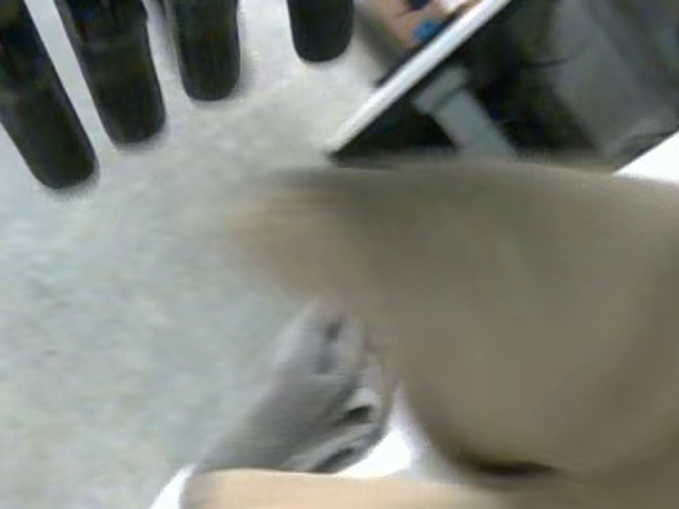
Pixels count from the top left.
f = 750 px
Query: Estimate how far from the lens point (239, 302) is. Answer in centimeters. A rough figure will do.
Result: Roughly 119 cm from the viewpoint.
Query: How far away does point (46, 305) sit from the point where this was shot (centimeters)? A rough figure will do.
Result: That's 91 cm.
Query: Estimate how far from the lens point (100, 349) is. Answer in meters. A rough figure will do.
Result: It's about 0.93 m away.
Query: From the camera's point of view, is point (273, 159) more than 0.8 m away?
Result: yes
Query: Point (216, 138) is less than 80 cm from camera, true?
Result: no
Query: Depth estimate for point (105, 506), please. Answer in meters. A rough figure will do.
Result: 0.80 m or so.
